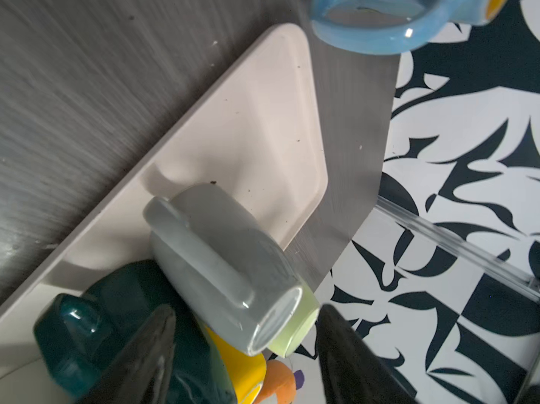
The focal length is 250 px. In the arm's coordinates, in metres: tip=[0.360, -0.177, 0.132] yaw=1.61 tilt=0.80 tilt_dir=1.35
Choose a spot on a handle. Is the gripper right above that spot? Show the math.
Handle: at (164, 218)
Where the gripper would land: (118, 186)
Offset right in the image ≈ 0.011 m
Offset up in the image ≈ -0.013 m
Image right, in the arm's axes = (cos(yaw), sin(yaw)) = (cos(1.61), sin(1.61)) = (-0.039, 0.999)
Image up, in the arm's axes = (-sin(yaw), cos(yaw)) = (-0.999, -0.039)
Move = offset right · image right + offset up · image up = 0.011 · (-0.039, 0.999) + (-0.013) · (-0.999, -0.039) = (0.013, 0.011) m
Goal = tip + move = (0.360, -0.177) + (0.013, 0.011) = (0.373, -0.166) m
Distance to move = √(0.013² + 0.011²) = 0.017 m
Lined up (within 0.02 m)? 0.017 < 0.02, so yes
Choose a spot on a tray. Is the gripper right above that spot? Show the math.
Tray: at (245, 141)
Where the gripper would land: (118, 186)
Offset right in the image ≈ 0.107 m
Offset up in the image ≈ -0.012 m (measured in the arm's xy plane; from this camera angle, the point appears above the landing spot)
Image right, in the arm's axes = (cos(yaw), sin(yaw)) = (cos(1.61), sin(1.61)) = (-0.039, 0.999)
Image up, in the arm's axes = (-sin(yaw), cos(yaw)) = (-0.999, -0.039)
Move = offset right · image right + offset up · image up = 0.107 · (-0.039, 0.999) + (-0.012) · (-0.999, -0.039) = (0.008, 0.107) m
Goal = tip + move = (0.360, -0.177) + (0.008, 0.107) = (0.368, -0.070) m
Distance to move = √(0.008² + 0.107²) = 0.107 m
Lined up (within 0.02 m)? 0.107 ≥ 0.02, so no
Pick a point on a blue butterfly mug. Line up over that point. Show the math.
Blue butterfly mug: at (383, 4)
Where the gripper would land: (118, 186)
Offset right in the image ≈ 0.162 m
Offset up in the image ≈ 0.082 m
Image right, in the arm's axes = (cos(yaw), sin(yaw)) = (cos(1.61), sin(1.61)) = (-0.039, 0.999)
Image up, in the arm's axes = (-sin(yaw), cos(yaw)) = (-0.999, -0.039)
Move = offset right · image right + offset up · image up = 0.162 · (-0.039, 0.999) + 0.082 · (-0.999, -0.039) = (-0.088, 0.159) m
Goal = tip + move = (0.360, -0.177) + (-0.088, 0.159) = (0.272, -0.018) m
Distance to move = √((-0.088)² + 0.159²) = 0.182 m
Lined up to begin with (within 0.02 m)? 0.182 ≥ 0.02, so no
